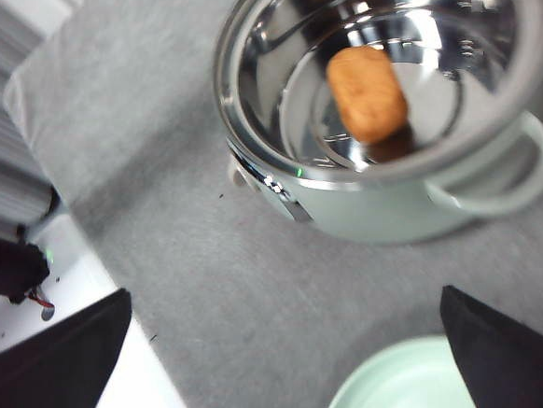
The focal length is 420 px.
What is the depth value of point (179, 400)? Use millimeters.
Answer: approximately 396 millimeters
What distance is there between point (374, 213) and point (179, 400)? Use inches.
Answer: approximately 10.2 inches
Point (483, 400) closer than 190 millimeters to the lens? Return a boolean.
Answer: true
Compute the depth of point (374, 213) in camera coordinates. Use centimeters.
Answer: approximately 27.8 centimeters
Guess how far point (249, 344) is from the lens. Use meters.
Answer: approximately 0.386 meters
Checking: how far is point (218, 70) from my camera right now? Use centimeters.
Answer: approximately 34.2 centimeters
